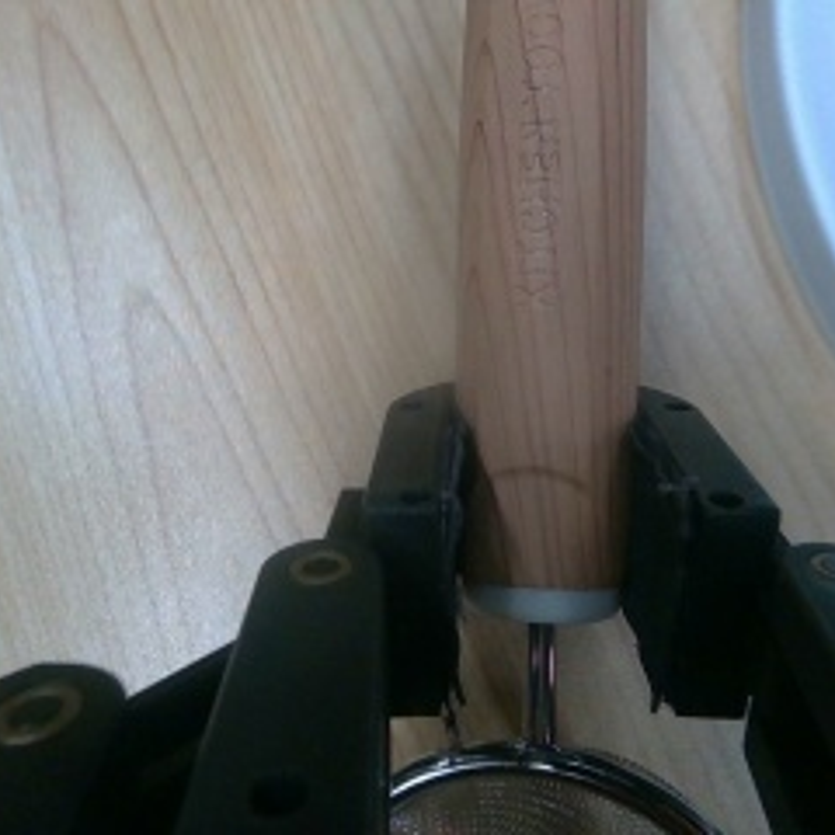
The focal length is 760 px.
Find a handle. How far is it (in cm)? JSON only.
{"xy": [558, 50], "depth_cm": 8.7}
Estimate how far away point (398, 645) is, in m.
0.080
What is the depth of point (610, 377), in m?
0.092
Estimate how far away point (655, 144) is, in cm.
13.5
